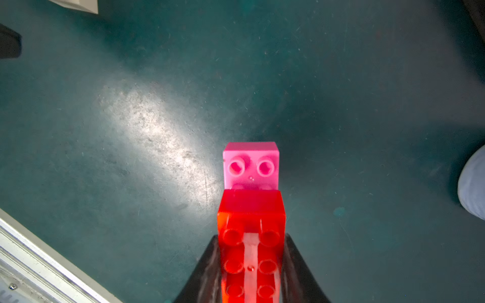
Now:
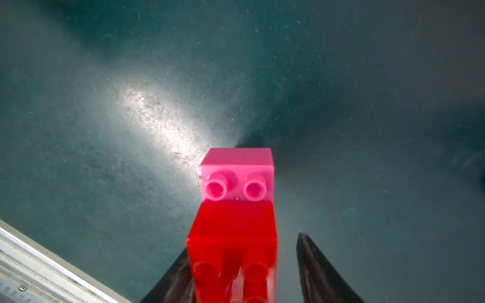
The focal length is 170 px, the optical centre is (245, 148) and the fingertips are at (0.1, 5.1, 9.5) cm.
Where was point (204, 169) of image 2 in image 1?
[227, 153]
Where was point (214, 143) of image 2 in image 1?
[223, 144]
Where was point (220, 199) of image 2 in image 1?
[240, 175]
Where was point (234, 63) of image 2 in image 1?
[245, 77]
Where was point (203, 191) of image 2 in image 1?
[226, 172]
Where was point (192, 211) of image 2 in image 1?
[197, 208]
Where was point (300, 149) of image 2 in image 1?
[298, 153]
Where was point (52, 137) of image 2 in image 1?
[74, 132]
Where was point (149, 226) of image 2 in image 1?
[154, 221]
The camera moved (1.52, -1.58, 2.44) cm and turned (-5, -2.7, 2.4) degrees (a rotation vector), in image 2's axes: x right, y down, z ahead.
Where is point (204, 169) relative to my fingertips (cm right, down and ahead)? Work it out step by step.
In image 1: (227, 153)
Lens distortion: small
Corrected for the turn = (227, 153) rotated by (5, 2.7, -2.4) degrees = (235, 139)
Shift in x = 235 - 204 = 31 px
Pixels from centre = 235 - 245 = -10 px
Depth = (focal length * move right - pixels from centre * move ahead) / shift = (170 * 1.52 - (-10) * 2.44) / 31 = (258.4 - (-24.4)) / 31 = 282.8 / 31 = 9.1 cm
Right of the camera = (x - centre x) * depth / focal length = (204 - 245) * 9.1 / 170 = -2.2 cm
Down from the camera = (y - centre y) * depth / focal length = (169 - 148) * 9.1 / 170 = 1.1 cm
Offset = (right, down, depth) - fingertips = (-2.2, 1.1, 9.1) - (0.1, 5.1, 9.5) = (-2.3, -4.0, -0.4) cm
If I closed now, would that point be between the fingertips? no
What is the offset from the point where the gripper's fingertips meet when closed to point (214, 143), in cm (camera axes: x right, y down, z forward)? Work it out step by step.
In image 1: (223, 144)
Lens distortion: small
Corrected for the turn = (223, 144) rotated by (5, 2.7, -2.4) degrees = (231, 130)
Shift in x = 231 - 214 = 17 px
Pixels from centre = 231 - 245 = -14 px
Depth = (focal length * move right - pixels from centre * move ahead) / shift = (170 * 1.52 - (-14) * 2.44) / 17 = (258.4 - (-34.16)) / 17 = 292.56 / 17 = 17.2 cm
Right of the camera = (x - centre x) * depth / focal length = (214 - 245) * 17.2 / 170 = -3.1 cm
Down from the camera = (y - centre y) * depth / focal length = (143 - 148) * 17.2 / 170 = -0.5 cm
Offset = (right, down, depth) - fingertips = (-3.1, -0.5, 17.2) - (0.1, 5.1, 9.5) = (-3.2, -5.6, 7.7) cm
If I closed now, would that point be between the fingertips? no
